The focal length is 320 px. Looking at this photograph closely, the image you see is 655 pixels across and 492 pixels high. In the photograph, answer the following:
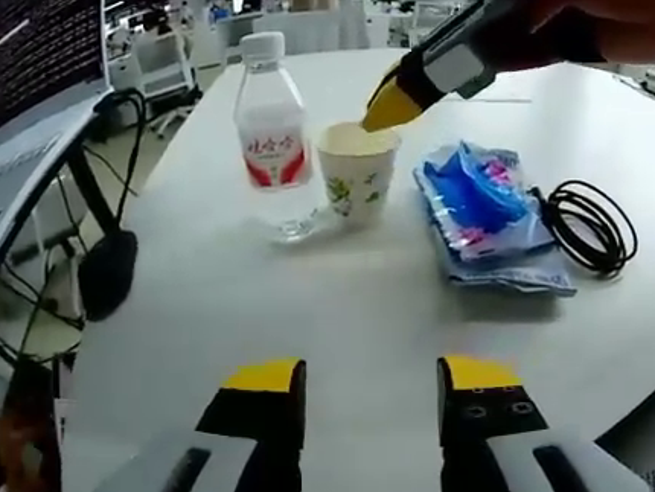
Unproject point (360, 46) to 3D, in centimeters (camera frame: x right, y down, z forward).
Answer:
(10.4, -75.2, 104.7)

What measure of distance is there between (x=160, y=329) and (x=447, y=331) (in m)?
0.22

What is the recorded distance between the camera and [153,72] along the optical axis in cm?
216.4

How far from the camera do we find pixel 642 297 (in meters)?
0.19

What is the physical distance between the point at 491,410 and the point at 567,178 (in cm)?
39.1

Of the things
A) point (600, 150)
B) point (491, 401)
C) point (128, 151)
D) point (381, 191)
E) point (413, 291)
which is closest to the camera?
point (491, 401)

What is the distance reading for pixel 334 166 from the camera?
9.87 inches

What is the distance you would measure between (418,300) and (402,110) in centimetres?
13.7

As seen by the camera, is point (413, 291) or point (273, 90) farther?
point (413, 291)

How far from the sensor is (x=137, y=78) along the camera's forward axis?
2.15 meters

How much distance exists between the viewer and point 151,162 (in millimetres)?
2190

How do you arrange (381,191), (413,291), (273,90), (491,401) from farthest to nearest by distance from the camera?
(381,191)
(413,291)
(273,90)
(491,401)

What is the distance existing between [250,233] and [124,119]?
345.7 centimetres

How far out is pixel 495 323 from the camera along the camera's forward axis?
20.7 centimetres

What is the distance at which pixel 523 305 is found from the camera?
214 millimetres

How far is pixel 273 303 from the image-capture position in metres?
0.24

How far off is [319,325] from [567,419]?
7.38 inches

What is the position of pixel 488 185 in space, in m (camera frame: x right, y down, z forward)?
(0.146, -0.055, 0.263)

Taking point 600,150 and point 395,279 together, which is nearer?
point 395,279

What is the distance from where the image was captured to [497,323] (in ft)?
0.68

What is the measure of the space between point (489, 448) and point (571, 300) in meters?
0.22

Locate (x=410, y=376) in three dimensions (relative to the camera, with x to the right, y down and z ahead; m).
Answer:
(0.051, 0.085, 0.190)

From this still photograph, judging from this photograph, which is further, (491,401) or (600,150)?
(600,150)
